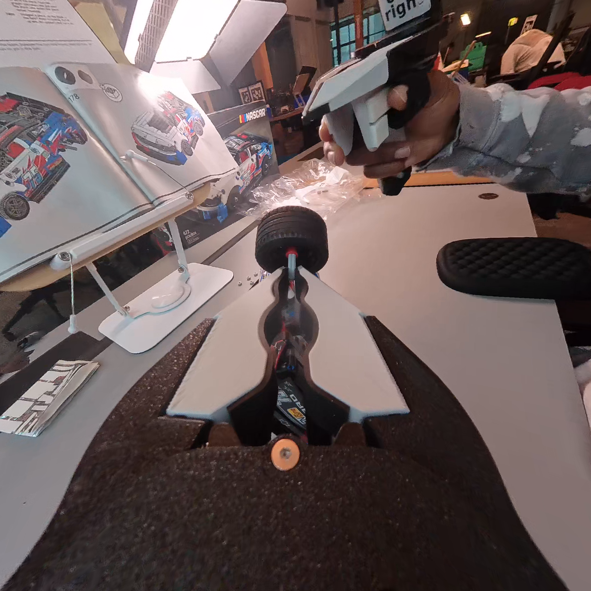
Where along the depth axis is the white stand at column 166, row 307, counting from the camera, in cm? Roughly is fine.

45cm

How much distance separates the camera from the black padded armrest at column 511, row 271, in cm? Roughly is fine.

33cm

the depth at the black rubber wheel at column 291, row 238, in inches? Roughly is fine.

5in

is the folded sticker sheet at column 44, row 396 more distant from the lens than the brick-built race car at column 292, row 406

Yep

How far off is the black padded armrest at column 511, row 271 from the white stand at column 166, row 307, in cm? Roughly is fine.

54cm

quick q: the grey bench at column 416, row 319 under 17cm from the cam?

Nope

